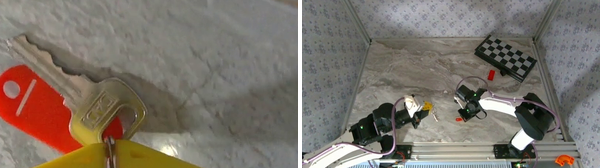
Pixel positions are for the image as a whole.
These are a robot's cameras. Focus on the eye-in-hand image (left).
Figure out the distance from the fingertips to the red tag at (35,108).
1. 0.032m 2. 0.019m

1

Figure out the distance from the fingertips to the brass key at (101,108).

0.015m

